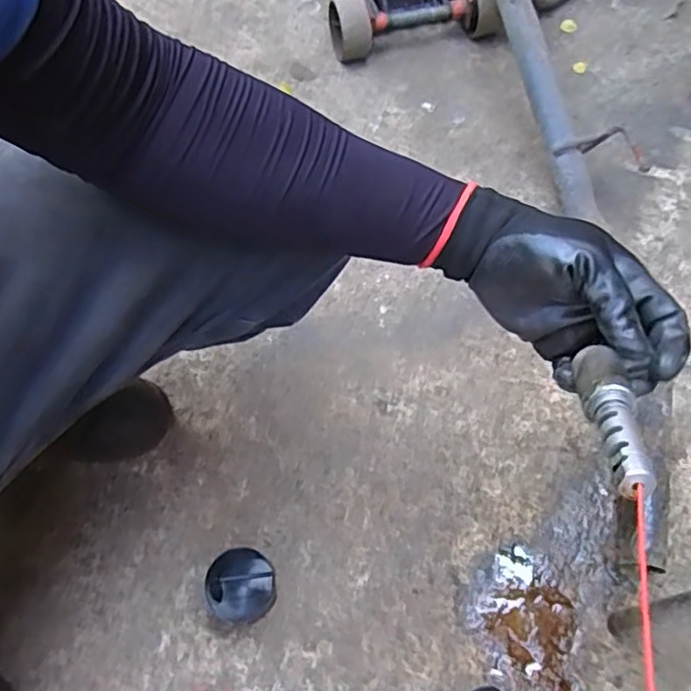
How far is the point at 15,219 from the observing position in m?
0.401

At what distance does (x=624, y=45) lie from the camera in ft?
3.215

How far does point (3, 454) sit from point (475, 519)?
0.448 meters

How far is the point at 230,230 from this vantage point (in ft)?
1.269

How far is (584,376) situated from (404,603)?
1.190 feet

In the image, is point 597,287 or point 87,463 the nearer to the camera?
point 597,287

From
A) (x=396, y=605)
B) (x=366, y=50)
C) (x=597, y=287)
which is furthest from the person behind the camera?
(x=366, y=50)

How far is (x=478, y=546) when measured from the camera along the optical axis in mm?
631

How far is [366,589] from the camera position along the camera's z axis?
61.5 centimetres

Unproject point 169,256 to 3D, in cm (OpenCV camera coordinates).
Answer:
(-11.3, -5.7, 39.9)

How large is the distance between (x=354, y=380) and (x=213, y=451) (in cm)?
17.6

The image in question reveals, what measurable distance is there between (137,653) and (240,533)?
0.142 meters

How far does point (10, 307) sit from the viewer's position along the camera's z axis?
0.390 m

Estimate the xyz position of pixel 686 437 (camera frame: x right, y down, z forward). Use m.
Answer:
(0.376, 0.102, 0.686)

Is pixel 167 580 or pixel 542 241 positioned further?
pixel 167 580

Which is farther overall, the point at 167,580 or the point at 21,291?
the point at 167,580

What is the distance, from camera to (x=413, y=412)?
2.283ft

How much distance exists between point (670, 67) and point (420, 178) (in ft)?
2.545

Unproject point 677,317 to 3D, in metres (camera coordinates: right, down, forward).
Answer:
(0.196, -0.016, 0.367)

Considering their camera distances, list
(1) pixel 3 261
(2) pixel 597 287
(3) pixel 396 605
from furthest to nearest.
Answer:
(3) pixel 396 605
(1) pixel 3 261
(2) pixel 597 287

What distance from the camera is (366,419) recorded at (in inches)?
27.30

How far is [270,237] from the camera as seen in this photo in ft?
1.297

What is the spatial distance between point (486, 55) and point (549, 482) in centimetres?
67.1
